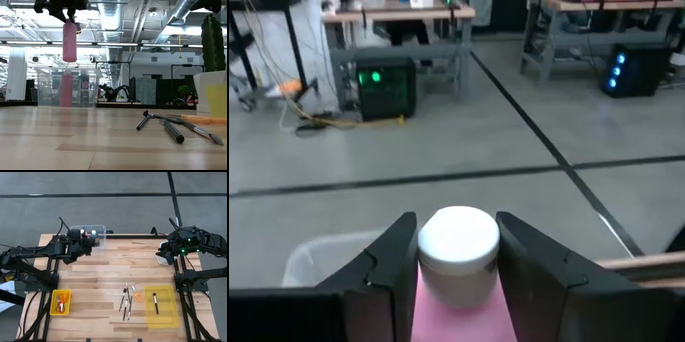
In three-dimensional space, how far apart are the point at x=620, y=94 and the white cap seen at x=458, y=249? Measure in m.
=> About 3.91 m.
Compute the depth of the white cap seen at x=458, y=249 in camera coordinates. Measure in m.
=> About 0.09 m.
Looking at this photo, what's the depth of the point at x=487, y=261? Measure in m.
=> About 0.09 m.
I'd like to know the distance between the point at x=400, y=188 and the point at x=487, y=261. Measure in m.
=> About 2.01 m.
